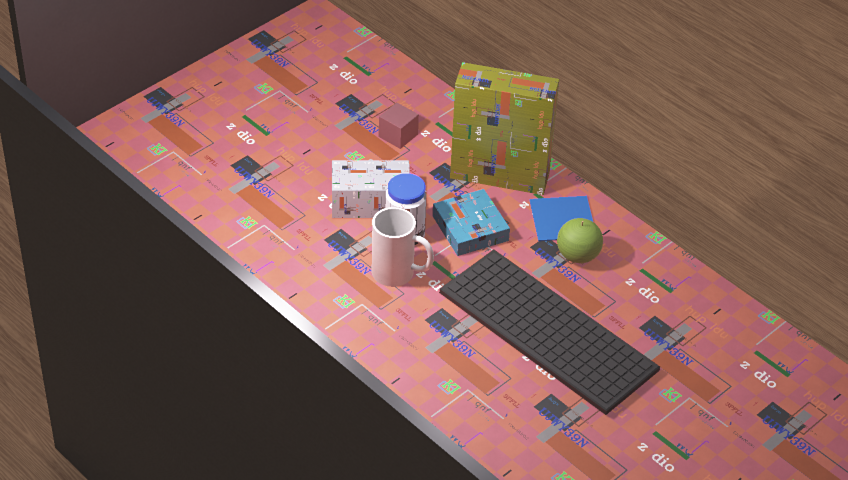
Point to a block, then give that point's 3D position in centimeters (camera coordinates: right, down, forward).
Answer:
(398, 125), at (-4.4, -20.0, 329.2)

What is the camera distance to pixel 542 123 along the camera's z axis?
3137 millimetres

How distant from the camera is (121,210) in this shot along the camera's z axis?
3017 millimetres

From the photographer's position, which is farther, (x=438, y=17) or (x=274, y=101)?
(x=438, y=17)

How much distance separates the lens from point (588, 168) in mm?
4487

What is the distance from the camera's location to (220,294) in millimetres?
2894

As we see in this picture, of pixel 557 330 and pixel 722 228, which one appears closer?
pixel 557 330

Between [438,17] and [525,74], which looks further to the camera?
[438,17]

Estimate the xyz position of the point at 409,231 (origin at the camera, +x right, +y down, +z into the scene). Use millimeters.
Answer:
(-23, -14, 3019)

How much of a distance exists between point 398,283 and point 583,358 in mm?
335

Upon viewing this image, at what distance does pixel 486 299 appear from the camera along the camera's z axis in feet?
10.015

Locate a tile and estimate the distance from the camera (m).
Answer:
(557, 214), 3.216 m

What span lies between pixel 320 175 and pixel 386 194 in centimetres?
20.7

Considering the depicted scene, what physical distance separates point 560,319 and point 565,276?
0.374 ft

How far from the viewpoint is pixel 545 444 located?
112.93 inches

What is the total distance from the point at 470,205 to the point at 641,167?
1.388 metres

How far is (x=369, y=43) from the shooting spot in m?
3.525

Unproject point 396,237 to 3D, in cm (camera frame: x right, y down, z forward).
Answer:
(-4.4, -0.4, 300.8)

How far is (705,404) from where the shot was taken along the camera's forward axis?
9.624ft
